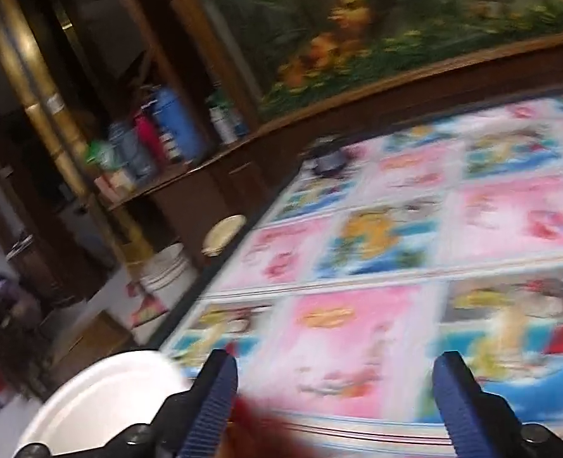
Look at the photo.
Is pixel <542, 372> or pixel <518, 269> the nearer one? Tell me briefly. Pixel <542, 372> is nearer.
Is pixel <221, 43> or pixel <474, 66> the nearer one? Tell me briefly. Pixel <474, 66> is nearer.
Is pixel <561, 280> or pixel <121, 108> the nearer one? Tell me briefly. Pixel <561, 280> is nearer.
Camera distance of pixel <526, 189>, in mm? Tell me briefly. I'd say 332 mm.
